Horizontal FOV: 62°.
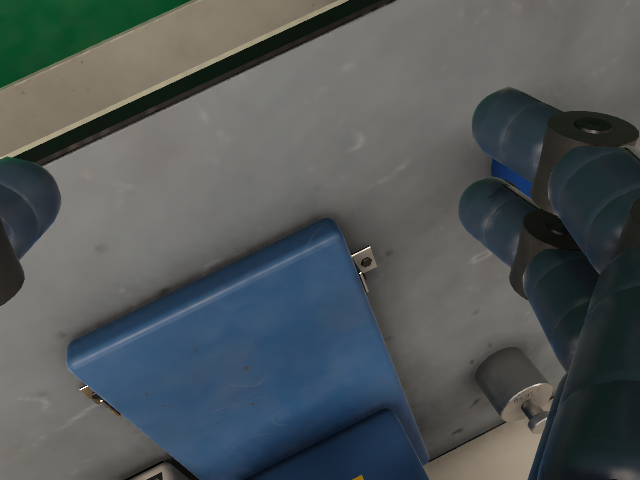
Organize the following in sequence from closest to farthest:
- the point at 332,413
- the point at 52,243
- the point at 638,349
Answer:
the point at 638,349, the point at 52,243, the point at 332,413

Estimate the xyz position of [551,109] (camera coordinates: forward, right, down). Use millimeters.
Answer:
(108, 47, -27)

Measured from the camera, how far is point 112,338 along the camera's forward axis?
41.3 centimetres

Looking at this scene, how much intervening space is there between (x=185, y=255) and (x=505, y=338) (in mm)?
422

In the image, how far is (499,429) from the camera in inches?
30.92

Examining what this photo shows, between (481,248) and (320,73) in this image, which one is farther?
(481,248)

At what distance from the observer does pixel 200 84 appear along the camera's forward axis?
1.136 feet

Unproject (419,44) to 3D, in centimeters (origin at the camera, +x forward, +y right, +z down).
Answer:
(37.5, 7.0, -13.8)

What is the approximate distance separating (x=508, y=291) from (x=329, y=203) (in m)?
0.27

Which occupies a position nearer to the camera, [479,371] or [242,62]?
[242,62]

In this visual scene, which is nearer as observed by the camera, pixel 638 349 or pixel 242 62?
pixel 638 349

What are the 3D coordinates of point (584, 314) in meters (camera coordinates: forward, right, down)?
(0.094, 0.047, 0.013)

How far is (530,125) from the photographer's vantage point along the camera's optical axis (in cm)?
10.8

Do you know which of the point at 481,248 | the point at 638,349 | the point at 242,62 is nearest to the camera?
the point at 638,349

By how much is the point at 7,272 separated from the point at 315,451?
525 millimetres

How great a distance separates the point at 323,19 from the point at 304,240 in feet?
0.54

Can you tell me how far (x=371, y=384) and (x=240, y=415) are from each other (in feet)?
0.46

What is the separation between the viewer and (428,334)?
23.34 inches

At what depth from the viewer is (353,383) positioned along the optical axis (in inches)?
21.56

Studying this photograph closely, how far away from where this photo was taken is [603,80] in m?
0.45

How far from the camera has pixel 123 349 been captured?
0.41 metres

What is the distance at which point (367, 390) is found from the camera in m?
0.56

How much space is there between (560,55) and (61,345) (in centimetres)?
46.2
